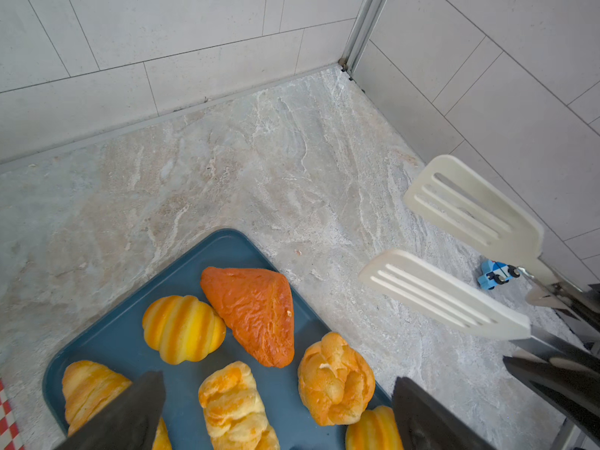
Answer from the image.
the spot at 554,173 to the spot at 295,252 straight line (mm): 449
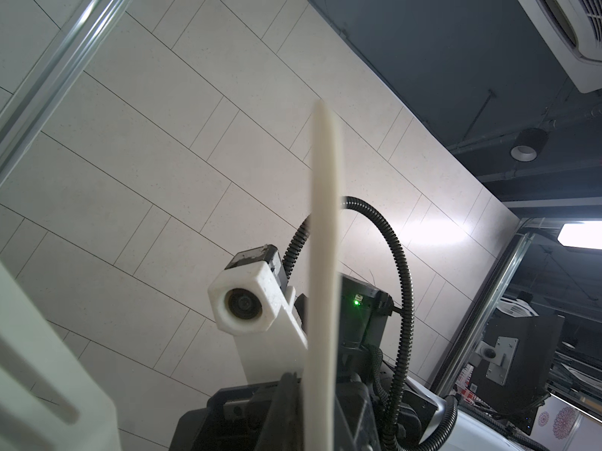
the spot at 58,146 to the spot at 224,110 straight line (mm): 287
